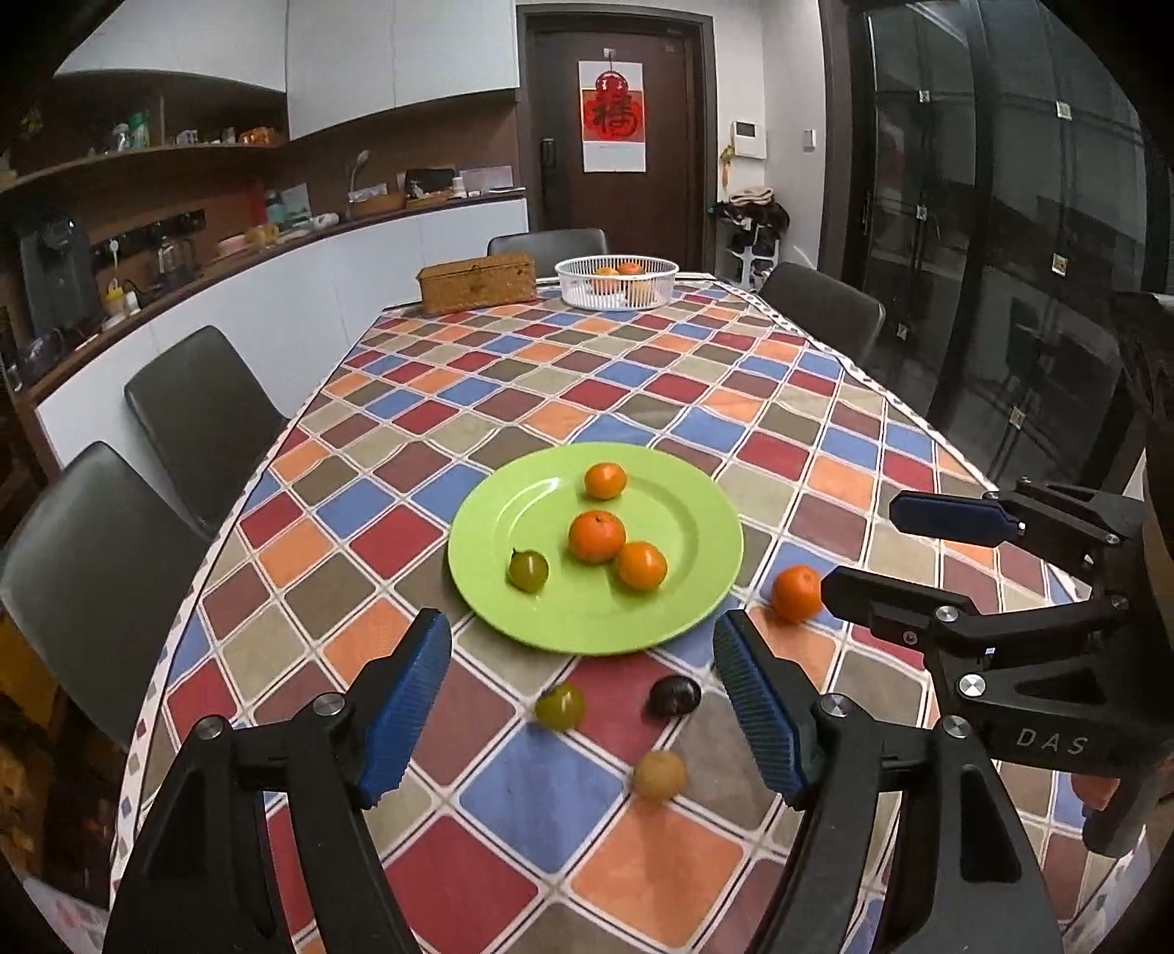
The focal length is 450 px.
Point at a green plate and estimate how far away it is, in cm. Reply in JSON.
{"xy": [527, 505], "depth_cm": 37.7}
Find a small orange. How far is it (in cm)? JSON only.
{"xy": [797, 601], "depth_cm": 26.7}
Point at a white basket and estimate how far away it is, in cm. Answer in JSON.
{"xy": [585, 289], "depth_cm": 81.7}
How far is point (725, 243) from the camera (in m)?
2.000
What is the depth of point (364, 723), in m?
0.072
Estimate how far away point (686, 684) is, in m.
0.232
